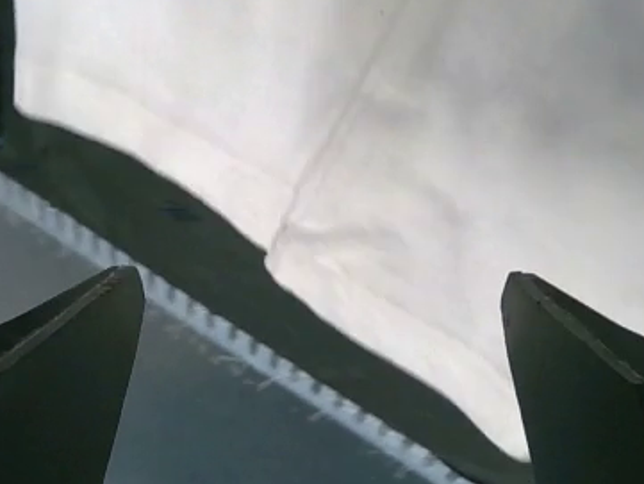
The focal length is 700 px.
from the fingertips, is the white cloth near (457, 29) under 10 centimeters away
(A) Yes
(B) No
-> A
